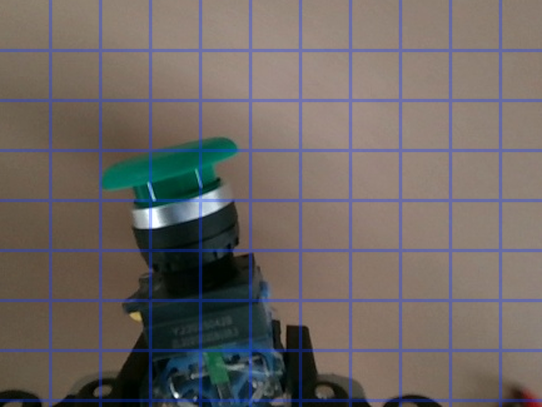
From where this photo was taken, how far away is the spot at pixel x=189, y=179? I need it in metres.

Somewhere near 0.13 m.

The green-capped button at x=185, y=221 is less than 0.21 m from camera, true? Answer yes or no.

yes

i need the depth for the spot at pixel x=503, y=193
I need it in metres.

It's 0.32 m away.

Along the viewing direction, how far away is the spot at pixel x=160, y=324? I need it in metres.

The depth is 0.13 m.

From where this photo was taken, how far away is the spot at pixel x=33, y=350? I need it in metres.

Its depth is about 0.32 m.

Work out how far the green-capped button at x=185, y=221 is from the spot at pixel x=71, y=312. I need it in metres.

~0.22 m

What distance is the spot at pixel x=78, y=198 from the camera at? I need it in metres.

Its depth is about 0.30 m.

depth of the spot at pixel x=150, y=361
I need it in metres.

Looks like 0.14 m.

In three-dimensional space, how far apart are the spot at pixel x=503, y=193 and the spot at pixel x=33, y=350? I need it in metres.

Looks like 0.33 m.

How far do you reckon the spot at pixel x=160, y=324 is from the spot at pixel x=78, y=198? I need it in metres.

My estimate is 0.19 m.

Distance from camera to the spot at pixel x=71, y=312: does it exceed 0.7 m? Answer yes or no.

no

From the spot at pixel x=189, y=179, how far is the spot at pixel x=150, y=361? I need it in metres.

About 0.05 m.

